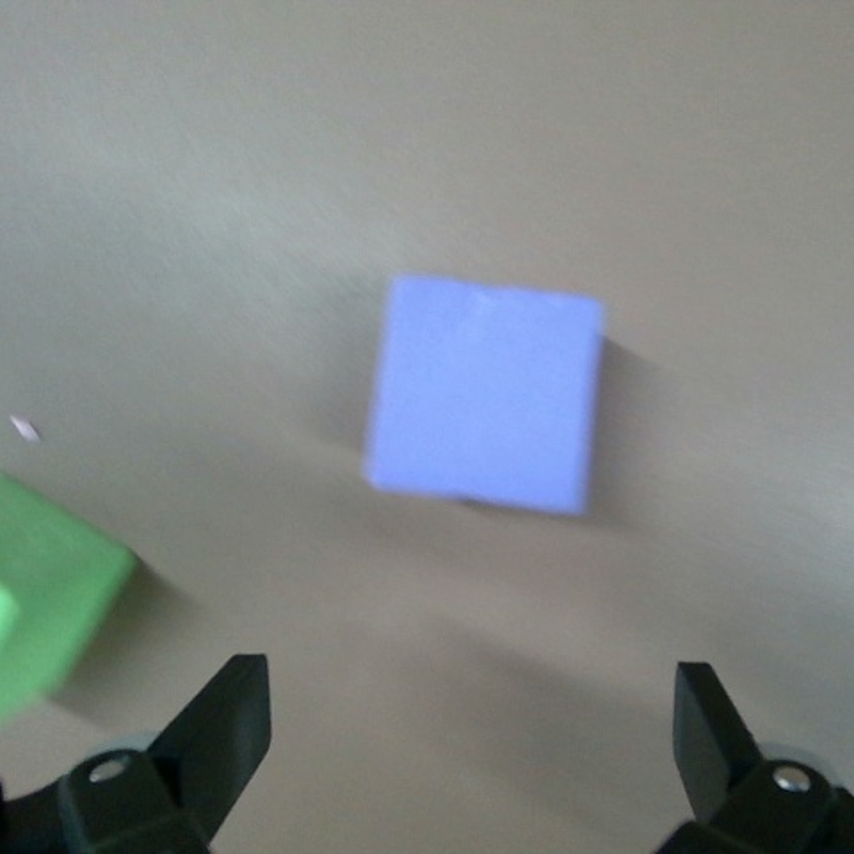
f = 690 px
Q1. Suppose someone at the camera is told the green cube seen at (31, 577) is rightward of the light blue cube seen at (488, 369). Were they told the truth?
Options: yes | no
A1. no

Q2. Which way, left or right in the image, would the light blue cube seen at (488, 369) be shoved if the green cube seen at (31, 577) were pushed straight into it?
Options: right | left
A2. right

